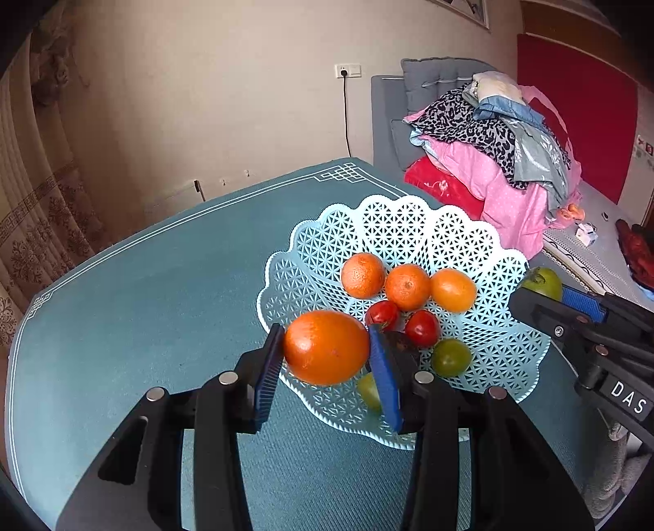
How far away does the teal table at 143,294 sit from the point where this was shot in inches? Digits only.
9.7
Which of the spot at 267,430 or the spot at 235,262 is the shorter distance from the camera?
spot at 267,430
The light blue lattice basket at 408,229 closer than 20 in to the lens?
yes
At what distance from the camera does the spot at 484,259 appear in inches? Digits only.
7.9
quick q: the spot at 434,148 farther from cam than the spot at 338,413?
yes
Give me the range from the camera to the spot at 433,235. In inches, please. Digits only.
9.2
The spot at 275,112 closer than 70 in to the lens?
yes
